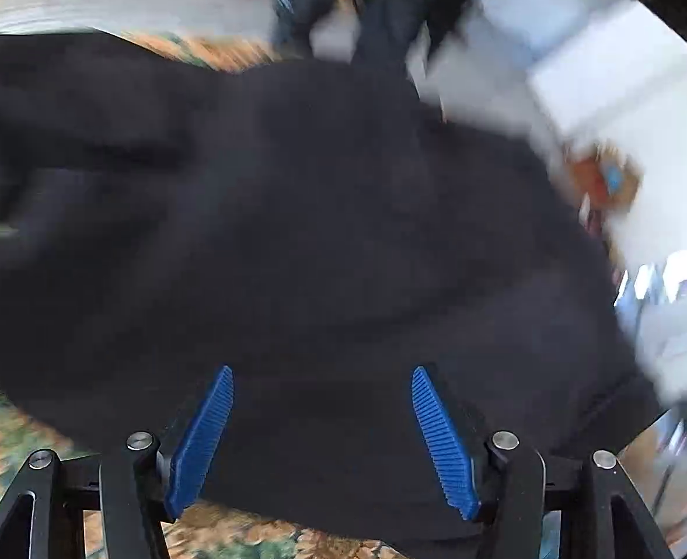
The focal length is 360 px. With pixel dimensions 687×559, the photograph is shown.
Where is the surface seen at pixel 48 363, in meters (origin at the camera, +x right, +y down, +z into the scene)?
(-0.171, 0.050, 0.155)

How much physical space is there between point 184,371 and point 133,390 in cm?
3.3

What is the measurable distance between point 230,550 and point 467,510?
0.25m

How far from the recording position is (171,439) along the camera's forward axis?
73 mm

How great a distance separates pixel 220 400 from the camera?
0.10 m

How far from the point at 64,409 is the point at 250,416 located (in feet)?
0.37

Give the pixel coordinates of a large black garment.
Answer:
(280, 239)

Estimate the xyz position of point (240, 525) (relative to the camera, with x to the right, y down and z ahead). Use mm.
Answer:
(-78, 194, 228)

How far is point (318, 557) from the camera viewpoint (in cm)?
24.9

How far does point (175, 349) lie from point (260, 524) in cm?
16.6

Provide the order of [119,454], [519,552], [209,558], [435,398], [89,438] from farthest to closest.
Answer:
[209,558]
[89,438]
[435,398]
[119,454]
[519,552]

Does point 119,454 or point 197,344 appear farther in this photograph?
point 197,344

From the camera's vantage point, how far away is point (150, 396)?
6.91 inches

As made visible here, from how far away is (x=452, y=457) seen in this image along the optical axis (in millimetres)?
79

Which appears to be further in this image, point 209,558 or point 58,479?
point 209,558

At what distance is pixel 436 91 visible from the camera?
182.7 centimetres

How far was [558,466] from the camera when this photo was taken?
0.07 m

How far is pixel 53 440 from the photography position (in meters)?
0.16
